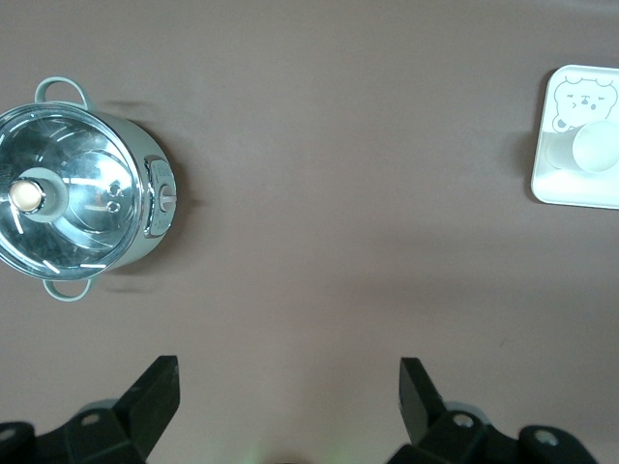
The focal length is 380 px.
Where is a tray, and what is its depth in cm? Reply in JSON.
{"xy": [556, 185], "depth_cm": 61.6}
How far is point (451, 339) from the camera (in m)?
0.669
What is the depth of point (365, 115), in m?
0.617
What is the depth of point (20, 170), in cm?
53.5
